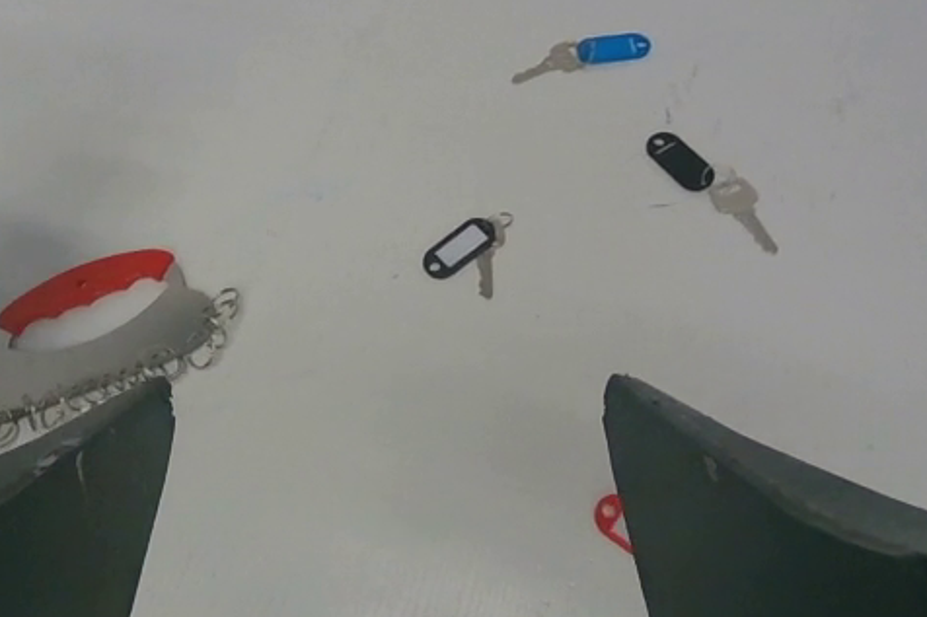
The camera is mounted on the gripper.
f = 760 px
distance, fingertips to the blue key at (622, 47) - 42.3 centimetres.
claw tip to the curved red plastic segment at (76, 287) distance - 38.3 centimetres.
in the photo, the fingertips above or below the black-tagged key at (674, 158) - Below.
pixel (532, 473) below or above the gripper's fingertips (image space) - Below.
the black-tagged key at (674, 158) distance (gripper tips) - 36.3 centimetres.
